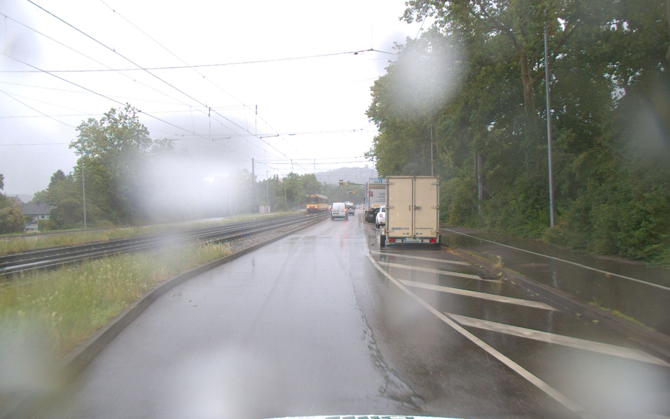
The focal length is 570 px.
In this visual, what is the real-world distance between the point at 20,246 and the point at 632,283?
19.0 meters

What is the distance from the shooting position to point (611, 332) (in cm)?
680

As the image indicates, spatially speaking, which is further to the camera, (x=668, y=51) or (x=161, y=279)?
(x=668, y=51)

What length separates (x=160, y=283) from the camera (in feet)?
33.7

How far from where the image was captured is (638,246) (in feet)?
41.4

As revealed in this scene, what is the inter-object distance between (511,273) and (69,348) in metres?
9.44

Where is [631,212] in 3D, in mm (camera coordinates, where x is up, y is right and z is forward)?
(-65, 6381, 12083)

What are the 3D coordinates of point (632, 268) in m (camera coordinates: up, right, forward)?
(-1.19, 6.31, 11.94)

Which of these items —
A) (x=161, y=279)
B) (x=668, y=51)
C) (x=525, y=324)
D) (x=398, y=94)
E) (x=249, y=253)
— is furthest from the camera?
(x=398, y=94)

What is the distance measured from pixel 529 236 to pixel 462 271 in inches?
394

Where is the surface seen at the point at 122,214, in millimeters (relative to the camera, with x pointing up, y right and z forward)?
(-600, -25204, 67375)

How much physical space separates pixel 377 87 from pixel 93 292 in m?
45.5

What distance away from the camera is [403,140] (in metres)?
70.5

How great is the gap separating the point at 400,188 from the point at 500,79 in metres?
11.0

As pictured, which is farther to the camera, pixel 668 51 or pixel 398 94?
pixel 398 94

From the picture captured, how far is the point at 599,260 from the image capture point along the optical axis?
40.4 ft

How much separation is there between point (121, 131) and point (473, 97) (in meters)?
49.6

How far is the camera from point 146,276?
32.9 ft

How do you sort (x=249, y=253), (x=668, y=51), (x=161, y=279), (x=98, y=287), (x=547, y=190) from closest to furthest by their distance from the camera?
(x=98, y=287) < (x=161, y=279) < (x=668, y=51) < (x=249, y=253) < (x=547, y=190)

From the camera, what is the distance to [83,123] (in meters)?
65.9

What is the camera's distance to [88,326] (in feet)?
20.2

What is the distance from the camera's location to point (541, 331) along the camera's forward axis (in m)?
6.95

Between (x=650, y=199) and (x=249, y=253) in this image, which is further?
(x=249, y=253)
